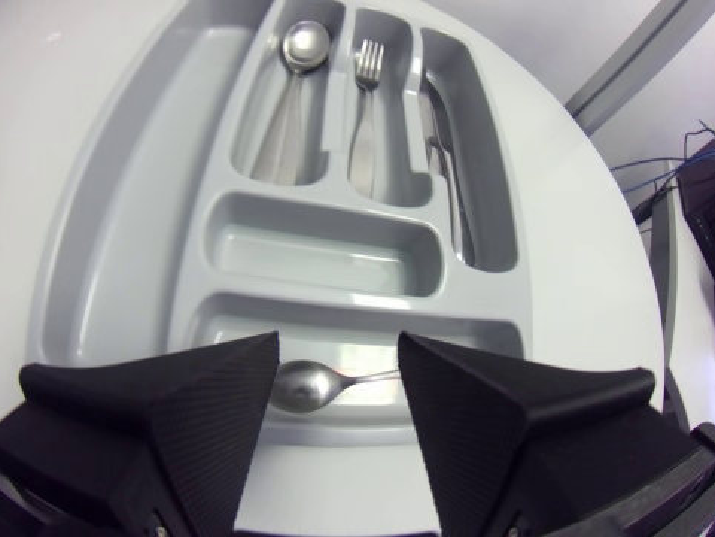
### Where in the image do you see the grey drawer organizer, and how far from the camera (in centimetres)? Not visible? Then just say 'absent'.
(134, 224), 18 centimetres

### Need depth of the fork from the camera. Not visible? Then just say 'absent'.
approx. 29 centimetres

### Locate a knife with one point. Not visible? Then just say 'absent'.
(438, 149)

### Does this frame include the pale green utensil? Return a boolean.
false

### Give a pixel on a small spoon, and its distance along the optical axis in centimetres. Not visible? Then just say 'absent'.
(309, 387), 17 centimetres

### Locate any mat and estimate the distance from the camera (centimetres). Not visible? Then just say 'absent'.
absent

